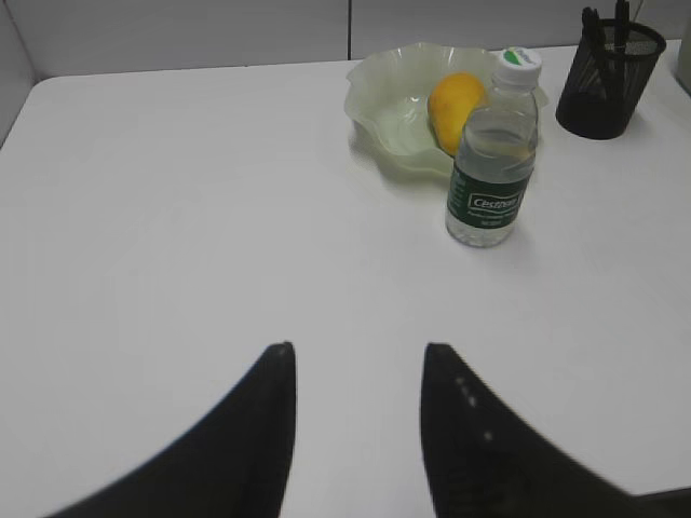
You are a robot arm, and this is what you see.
### How far apart are pixel column 154, row 163 and pixel column 409, row 258 in real space, point to point? In cm, please.
28.6 centimeters.

### Say whether pixel column 53, row 346 is located less than 23 centimeters from the camera that shot this.
No.

### Taking pixel column 541, row 334 as the closer one, how much farther is pixel column 154, row 163? In cm, please.
14.1 centimeters.

### Estimate depth: pixel column 166, row 342. In cm, please.
40.5 centimeters.

### How far away from the viewer does pixel column 515, row 210 sit? In cm, please.
45.4 centimeters.

### How far off is pixel column 409, row 258 from whoever took this picture? In cm, please.
46.6 centimeters.

### How far into the scene is pixel column 282, row 25, counting from the camera? In cm, please.
66.7 centimeters.

